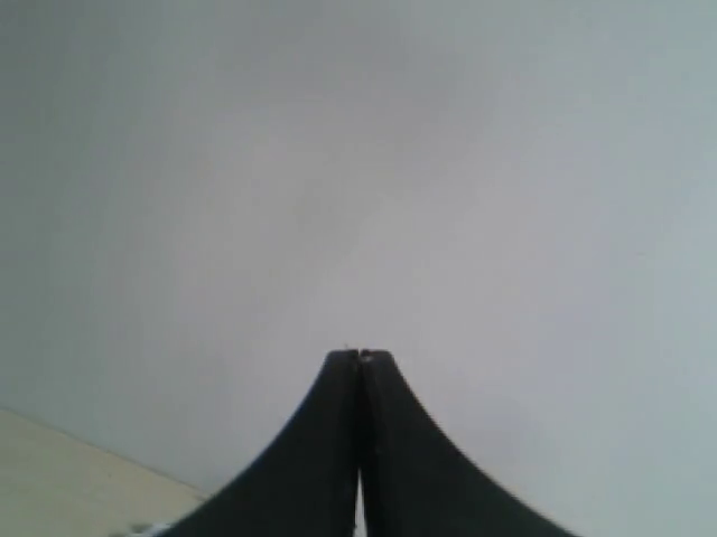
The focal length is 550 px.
Is the point at (223, 410) set back farther from the camera than the point at (298, 487)?
a: Yes b: No
Answer: a
Find the distance between the point at (708, 293) and the camera.
a: 1608mm b: 694mm c: 1056mm
Answer: b
Depth reading at the point at (202, 327)?
a: 649mm b: 2067mm c: 1158mm
Answer: a
